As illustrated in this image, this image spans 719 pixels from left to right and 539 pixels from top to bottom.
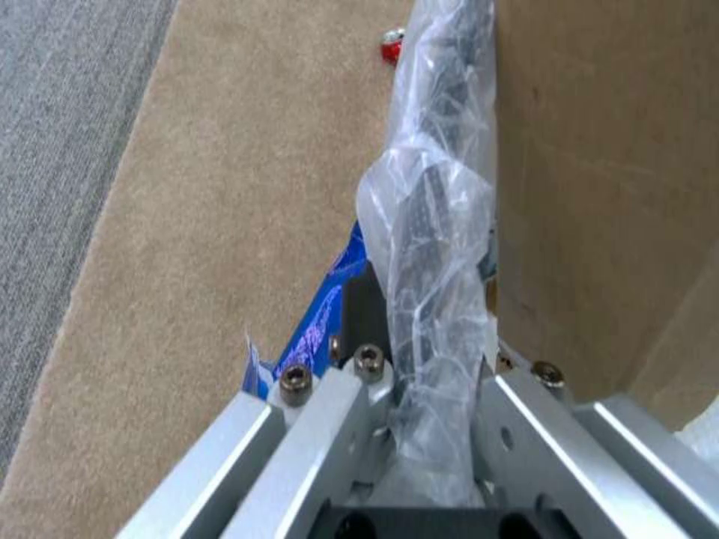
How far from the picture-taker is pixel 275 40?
0.604 m

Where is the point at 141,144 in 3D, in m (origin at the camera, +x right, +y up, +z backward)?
(-0.306, 0.133, -0.509)

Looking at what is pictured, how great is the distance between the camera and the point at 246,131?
0.537 meters

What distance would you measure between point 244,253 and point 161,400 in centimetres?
16.0

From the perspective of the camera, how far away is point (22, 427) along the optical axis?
382 mm

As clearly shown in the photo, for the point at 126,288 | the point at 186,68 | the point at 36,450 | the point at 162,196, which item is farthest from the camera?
the point at 186,68

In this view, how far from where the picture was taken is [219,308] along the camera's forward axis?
1.461 ft

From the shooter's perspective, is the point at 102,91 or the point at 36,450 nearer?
the point at 36,450

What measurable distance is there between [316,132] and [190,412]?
0.336m

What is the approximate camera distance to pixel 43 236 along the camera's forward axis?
453 millimetres

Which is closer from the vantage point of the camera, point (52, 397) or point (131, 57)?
point (52, 397)

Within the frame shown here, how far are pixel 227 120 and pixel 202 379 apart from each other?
29.0cm

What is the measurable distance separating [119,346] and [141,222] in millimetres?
125

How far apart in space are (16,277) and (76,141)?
15.9 cm

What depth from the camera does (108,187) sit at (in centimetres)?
48.5

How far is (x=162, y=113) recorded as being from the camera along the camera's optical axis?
0.531 meters

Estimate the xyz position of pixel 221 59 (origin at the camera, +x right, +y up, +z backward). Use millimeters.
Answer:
(-220, 252, -577)

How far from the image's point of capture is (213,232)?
478mm

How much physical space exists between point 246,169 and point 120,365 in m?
0.243

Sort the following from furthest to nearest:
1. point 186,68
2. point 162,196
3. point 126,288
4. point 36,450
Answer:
point 186,68 → point 162,196 → point 126,288 → point 36,450

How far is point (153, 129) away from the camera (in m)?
0.520

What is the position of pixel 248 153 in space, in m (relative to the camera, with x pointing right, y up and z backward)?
(-0.160, 0.128, -0.525)
